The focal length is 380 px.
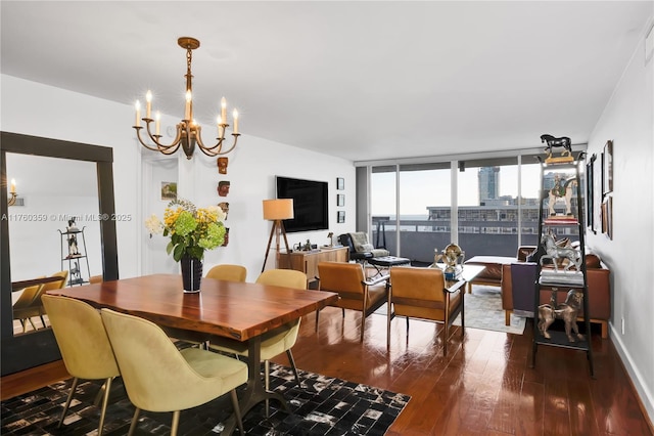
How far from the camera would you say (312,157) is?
294 inches

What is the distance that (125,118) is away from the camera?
411 centimetres

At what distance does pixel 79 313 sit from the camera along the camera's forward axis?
82.5 inches

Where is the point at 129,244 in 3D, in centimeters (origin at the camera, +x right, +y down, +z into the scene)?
(-211, 28, 411)

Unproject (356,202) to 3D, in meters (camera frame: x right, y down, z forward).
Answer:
(0.70, -0.38, 9.27)

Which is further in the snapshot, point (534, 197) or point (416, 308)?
point (534, 197)

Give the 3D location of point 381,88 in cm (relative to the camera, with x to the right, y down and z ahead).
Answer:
(52, -122, 363)

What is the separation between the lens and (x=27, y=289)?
334 cm

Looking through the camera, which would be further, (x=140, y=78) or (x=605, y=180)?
(x=605, y=180)

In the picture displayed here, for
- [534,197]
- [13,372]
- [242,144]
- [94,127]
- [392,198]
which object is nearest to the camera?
[13,372]

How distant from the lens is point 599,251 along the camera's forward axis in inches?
193

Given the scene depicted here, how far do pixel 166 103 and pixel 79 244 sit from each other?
166 cm

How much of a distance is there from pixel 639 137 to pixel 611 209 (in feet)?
3.91

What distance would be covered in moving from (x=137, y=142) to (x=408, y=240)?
6670 millimetres

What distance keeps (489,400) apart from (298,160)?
17.2 ft

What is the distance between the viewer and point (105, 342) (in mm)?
2182

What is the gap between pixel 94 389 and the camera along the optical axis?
9.43 feet

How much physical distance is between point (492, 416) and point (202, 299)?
1996 millimetres

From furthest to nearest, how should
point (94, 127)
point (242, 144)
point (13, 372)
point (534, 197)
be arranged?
point (534, 197) > point (242, 144) > point (94, 127) > point (13, 372)

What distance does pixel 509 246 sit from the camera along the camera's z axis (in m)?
8.23

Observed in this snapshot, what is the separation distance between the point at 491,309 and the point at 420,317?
192cm

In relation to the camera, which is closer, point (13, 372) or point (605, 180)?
point (13, 372)

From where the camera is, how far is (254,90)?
3664 mm
